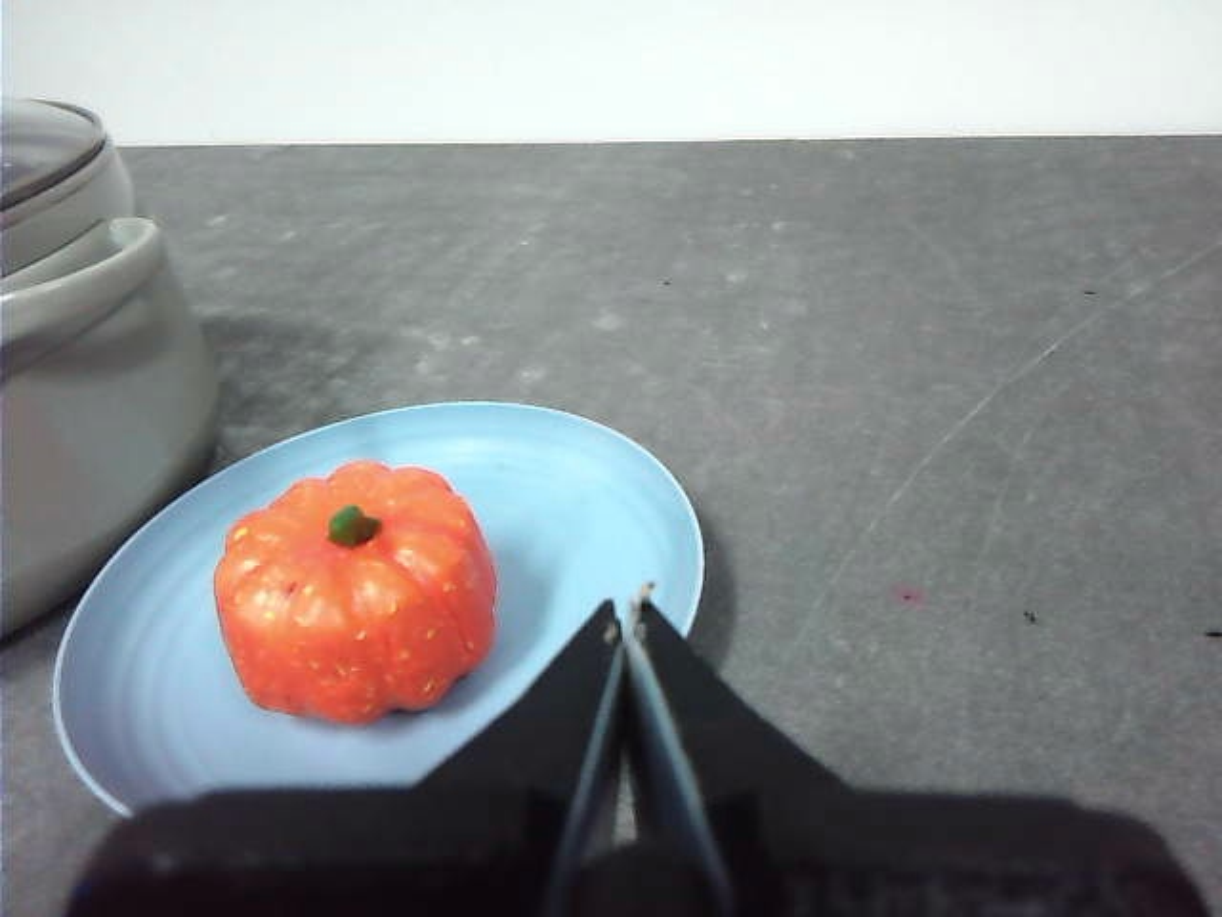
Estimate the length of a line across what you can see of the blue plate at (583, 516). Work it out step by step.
Actual span ≈ 20.0 cm
Edge pixels: (71, 762), (640, 449)
Span in pixels = sqrt((640 - 71)^2 + (762 - 449)^2) = 649 px
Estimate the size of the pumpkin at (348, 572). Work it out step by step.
Actual span ≈ 7.6 cm
Edge pixels: (314, 477), (396, 707)
Span in pixels = sqrt((396 - 314)^2 + (707 - 477)^2) = 244 px
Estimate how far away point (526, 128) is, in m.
0.782
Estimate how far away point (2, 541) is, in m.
0.271
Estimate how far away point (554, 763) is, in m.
0.082
